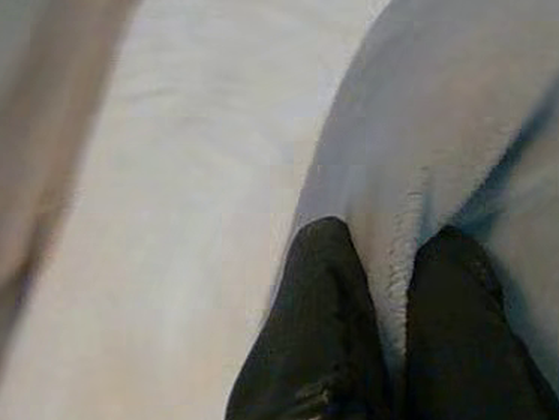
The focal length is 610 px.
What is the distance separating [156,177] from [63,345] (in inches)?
5.63

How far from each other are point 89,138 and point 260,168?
20.3 cm

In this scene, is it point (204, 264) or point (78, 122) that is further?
point (78, 122)

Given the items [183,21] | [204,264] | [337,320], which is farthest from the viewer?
[183,21]

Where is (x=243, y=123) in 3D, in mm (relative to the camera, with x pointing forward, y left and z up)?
(447, 26, 63)

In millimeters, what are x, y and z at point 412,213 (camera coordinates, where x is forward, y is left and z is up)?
(83, -19, -1)

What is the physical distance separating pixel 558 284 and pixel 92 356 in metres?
0.41

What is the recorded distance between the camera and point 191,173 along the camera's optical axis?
46.0cm

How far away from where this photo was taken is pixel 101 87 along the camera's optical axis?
1.862 feet

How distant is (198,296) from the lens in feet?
1.36

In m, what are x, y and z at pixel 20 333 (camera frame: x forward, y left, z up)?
(0.506, 0.207, -0.099)

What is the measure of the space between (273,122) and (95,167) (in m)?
0.18

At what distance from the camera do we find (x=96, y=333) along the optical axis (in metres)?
0.46

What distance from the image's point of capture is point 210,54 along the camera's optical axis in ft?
1.63

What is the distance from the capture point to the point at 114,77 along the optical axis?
562 mm

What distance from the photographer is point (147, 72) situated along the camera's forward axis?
0.54 metres

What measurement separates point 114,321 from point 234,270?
0.11 metres

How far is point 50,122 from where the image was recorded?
22.75 inches

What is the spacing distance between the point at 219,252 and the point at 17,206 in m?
0.24

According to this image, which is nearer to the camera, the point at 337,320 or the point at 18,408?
the point at 337,320

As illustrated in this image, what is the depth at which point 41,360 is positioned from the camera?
47.9 cm

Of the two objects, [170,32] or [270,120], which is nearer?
[270,120]

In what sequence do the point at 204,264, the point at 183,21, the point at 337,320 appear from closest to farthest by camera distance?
the point at 337,320
the point at 204,264
the point at 183,21
